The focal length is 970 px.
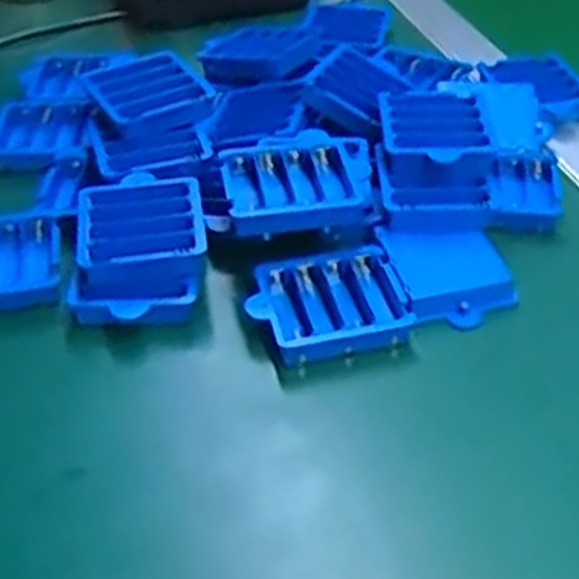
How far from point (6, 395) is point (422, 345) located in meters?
0.197

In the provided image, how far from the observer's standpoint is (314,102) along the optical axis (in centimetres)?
58.1

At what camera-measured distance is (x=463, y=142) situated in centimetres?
53.0

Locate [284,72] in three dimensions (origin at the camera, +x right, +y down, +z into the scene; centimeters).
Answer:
(-0.4, -14.2, 62.5)

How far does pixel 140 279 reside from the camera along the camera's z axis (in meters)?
0.483

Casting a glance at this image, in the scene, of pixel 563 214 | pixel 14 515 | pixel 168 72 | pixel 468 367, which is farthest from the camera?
pixel 168 72

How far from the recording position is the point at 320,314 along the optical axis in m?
0.511

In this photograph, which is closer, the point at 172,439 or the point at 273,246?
the point at 172,439

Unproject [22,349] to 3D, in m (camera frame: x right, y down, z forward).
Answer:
(-0.129, 0.029, 0.482)

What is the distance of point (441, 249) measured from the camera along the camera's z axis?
51.2 centimetres

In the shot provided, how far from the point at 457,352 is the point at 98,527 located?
0.186 m

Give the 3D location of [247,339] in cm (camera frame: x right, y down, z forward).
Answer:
(-2.1, 2.5, 49.7)

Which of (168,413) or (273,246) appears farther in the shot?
(273,246)

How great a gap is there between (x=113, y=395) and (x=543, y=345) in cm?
21.3

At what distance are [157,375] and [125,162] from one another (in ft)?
0.455

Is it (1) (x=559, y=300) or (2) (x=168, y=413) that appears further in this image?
(1) (x=559, y=300)

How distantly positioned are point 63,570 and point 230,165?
227mm

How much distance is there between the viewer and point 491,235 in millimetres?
526

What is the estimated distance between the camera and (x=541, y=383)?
47.1 cm

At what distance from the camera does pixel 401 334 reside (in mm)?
472

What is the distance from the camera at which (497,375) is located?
1.536ft

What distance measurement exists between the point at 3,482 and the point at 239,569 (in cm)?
10.9

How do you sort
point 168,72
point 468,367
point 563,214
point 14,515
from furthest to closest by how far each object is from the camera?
point 168,72 → point 563,214 → point 468,367 → point 14,515
